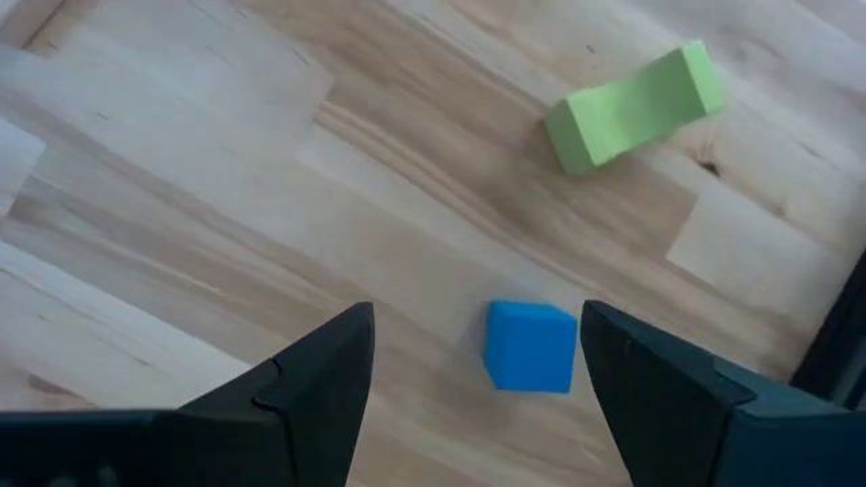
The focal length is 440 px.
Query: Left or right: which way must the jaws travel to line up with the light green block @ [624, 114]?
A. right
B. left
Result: A
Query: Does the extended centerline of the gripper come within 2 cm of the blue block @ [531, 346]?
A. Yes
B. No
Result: B
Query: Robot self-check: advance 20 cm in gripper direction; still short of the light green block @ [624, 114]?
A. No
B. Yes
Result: A
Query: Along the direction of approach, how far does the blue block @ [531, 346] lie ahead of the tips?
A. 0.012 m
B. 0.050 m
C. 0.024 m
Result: B
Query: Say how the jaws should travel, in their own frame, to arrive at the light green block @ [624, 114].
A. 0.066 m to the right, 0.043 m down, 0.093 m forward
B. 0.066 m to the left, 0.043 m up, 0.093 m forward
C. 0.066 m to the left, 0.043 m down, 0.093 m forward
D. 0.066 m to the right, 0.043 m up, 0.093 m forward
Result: D
